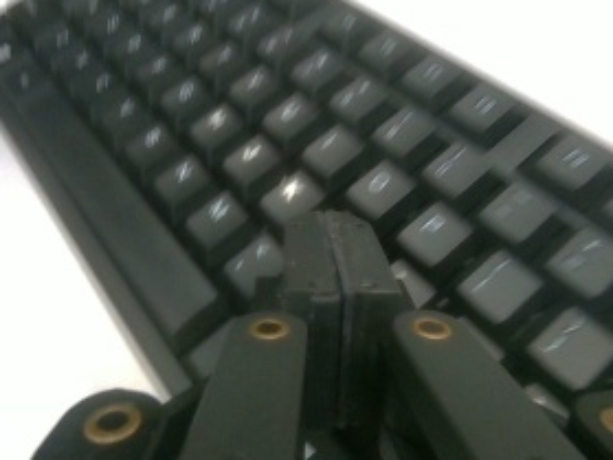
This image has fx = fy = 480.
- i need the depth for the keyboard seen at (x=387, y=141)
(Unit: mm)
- 136 millimetres
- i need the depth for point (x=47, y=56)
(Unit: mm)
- 179 millimetres
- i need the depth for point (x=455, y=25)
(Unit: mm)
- 192 millimetres
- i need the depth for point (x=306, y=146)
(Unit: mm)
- 141 millimetres
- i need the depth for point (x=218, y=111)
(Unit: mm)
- 150 millimetres
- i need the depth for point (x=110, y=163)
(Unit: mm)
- 148 millimetres
